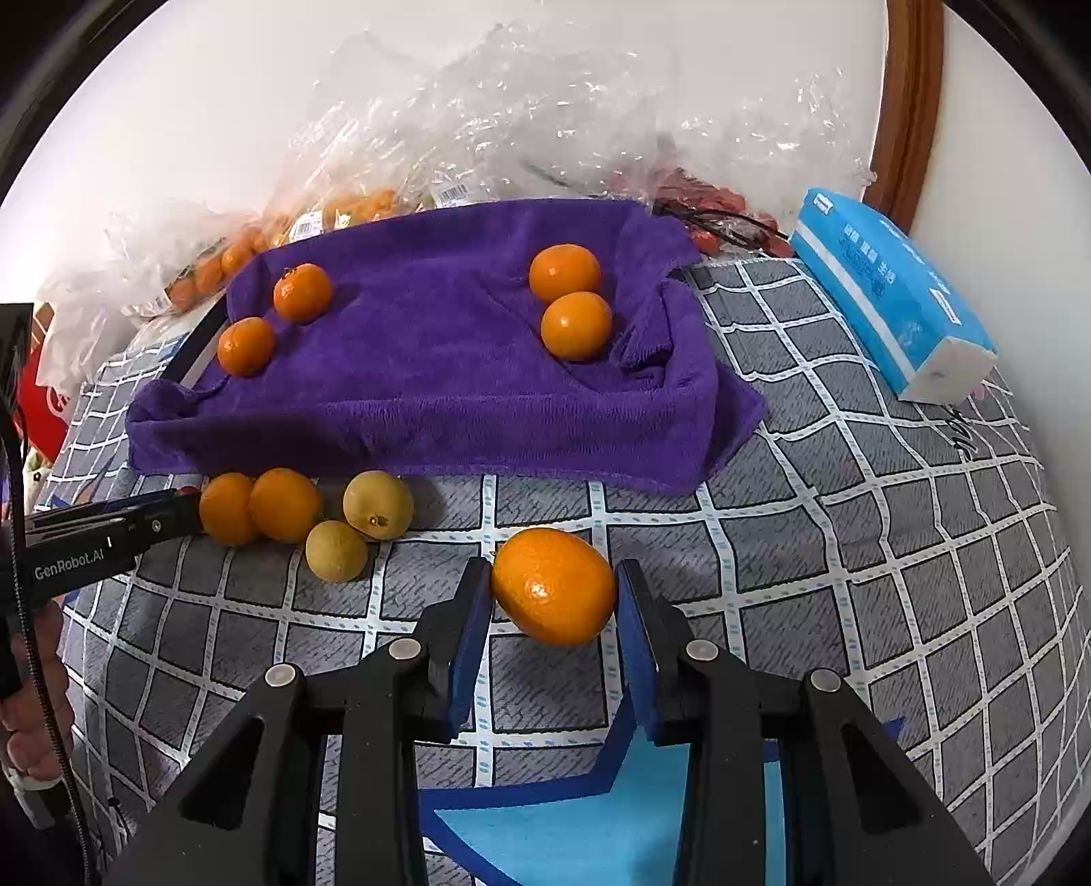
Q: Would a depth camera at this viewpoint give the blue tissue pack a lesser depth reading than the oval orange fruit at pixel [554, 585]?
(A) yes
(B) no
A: (B)
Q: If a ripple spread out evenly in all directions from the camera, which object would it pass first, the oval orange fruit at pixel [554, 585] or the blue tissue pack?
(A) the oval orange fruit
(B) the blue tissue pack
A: (A)
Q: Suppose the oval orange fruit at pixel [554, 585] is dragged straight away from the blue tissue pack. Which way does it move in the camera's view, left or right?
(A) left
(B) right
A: (A)
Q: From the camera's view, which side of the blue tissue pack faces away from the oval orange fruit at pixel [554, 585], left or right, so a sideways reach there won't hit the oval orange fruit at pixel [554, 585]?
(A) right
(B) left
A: (A)
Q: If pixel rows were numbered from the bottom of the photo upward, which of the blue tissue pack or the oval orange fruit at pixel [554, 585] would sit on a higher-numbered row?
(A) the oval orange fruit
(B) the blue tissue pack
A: (B)
